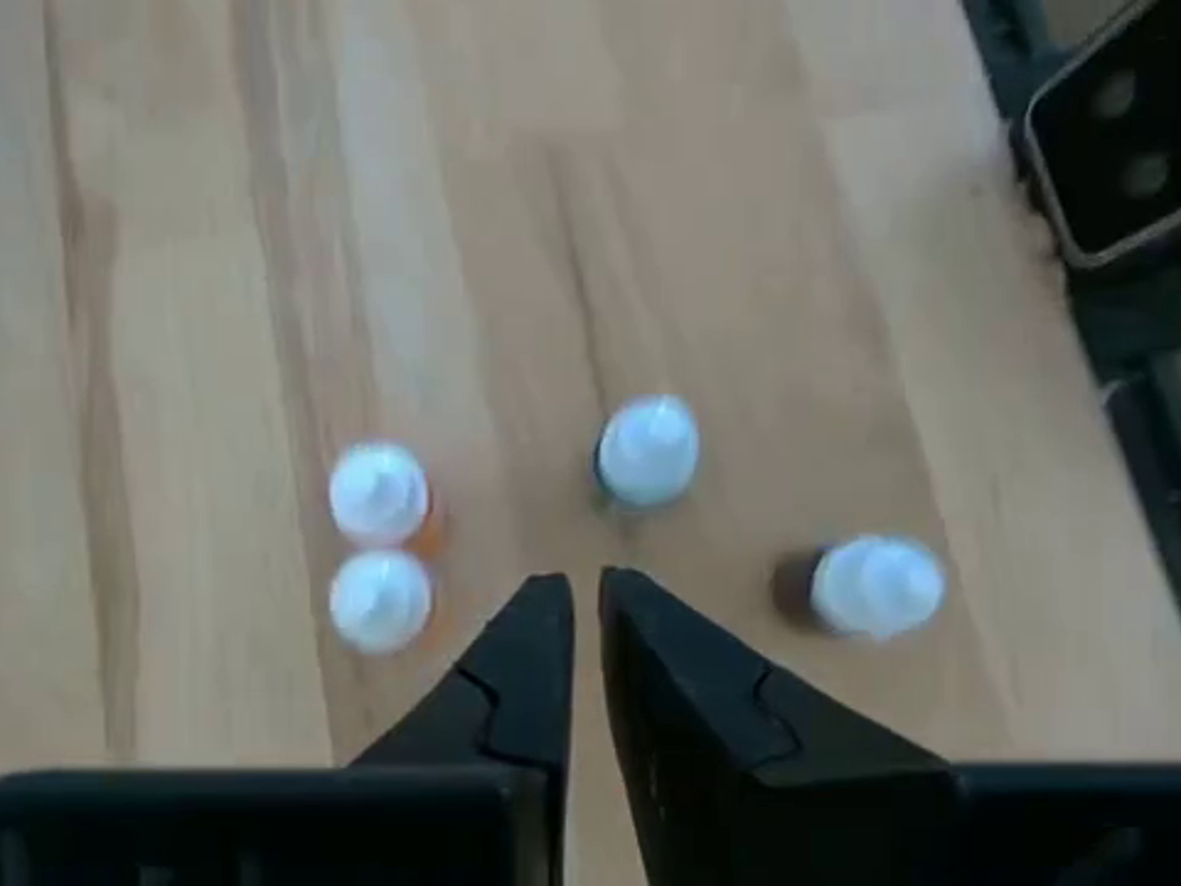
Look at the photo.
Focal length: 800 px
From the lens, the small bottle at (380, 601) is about one hundred thirty-four millimetres away.
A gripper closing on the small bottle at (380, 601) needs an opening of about eighteen millimetres.
